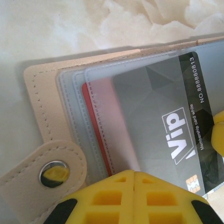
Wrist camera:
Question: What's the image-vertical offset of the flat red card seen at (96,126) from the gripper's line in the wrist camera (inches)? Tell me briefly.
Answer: Approximately 1.1 inches up.

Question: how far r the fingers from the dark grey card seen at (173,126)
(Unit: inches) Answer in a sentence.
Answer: Distance is 1.4 inches.

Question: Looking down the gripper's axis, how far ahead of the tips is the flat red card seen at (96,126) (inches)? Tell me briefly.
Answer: 0.2 inches ahead.

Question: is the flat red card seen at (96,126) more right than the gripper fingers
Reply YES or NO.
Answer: NO

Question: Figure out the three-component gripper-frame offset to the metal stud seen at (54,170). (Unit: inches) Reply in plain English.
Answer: Approximately 1.4 inches to the left, 0.5 inches up and 0.3 inches back.

